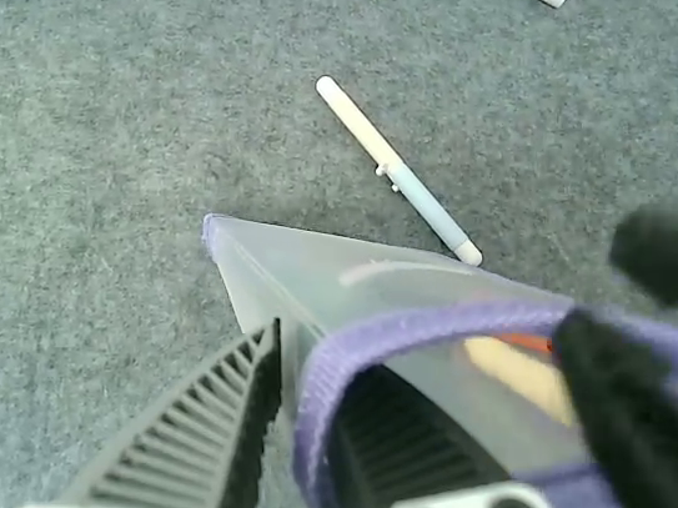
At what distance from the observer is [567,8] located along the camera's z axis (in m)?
0.322

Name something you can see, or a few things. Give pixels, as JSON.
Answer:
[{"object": "pouch", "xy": [345, 273]}]

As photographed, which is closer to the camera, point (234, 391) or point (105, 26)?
point (234, 391)

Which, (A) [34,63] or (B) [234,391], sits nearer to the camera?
(B) [234,391]

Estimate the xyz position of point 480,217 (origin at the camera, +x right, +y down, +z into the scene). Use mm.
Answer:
(74, -19, 299)

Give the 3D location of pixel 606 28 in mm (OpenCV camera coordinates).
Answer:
(151, -128, 325)

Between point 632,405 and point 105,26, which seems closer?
point 632,405

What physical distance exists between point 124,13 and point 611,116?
0.264 m

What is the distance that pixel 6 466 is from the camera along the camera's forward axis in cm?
23.8

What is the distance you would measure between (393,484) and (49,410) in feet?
0.682

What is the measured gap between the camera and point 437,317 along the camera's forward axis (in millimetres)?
113

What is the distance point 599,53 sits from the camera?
1.060ft

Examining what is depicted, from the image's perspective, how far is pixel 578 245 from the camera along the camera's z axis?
0.309m

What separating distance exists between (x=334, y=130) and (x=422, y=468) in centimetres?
22.1

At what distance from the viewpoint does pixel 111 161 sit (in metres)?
0.267

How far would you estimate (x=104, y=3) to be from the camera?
0.275 metres

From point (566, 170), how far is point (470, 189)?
57mm

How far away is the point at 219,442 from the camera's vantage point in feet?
0.319
